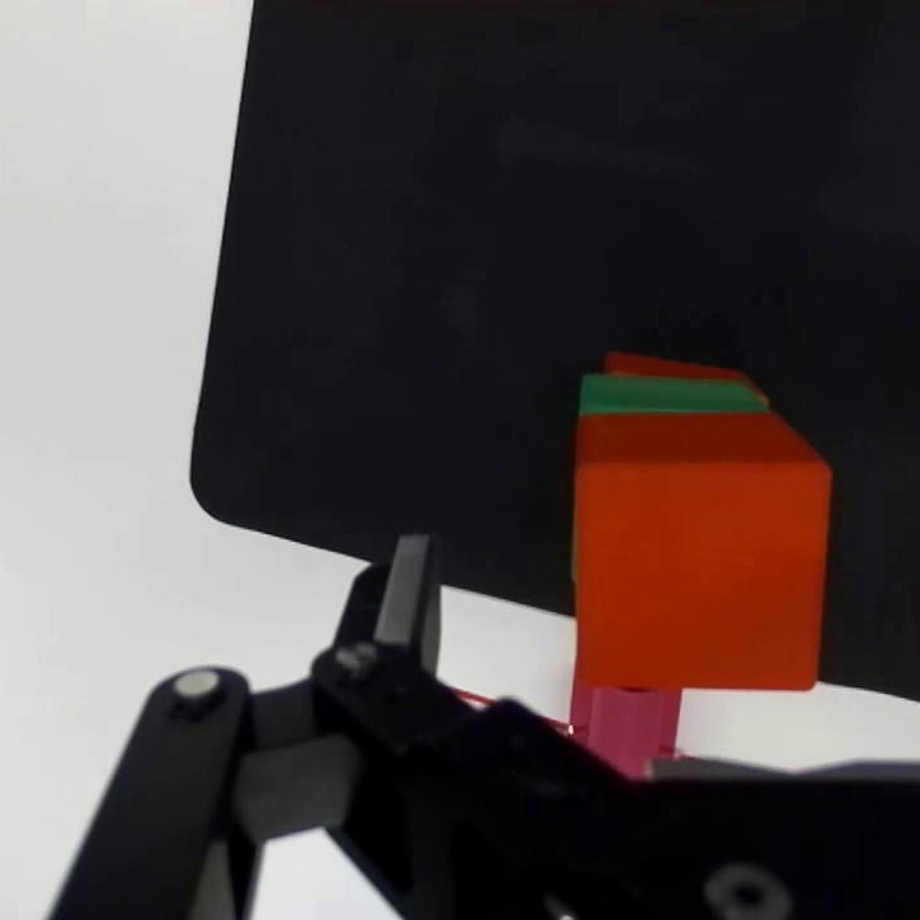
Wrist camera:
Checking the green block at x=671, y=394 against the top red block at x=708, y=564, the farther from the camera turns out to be the green block.
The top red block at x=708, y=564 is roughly 49 mm across.
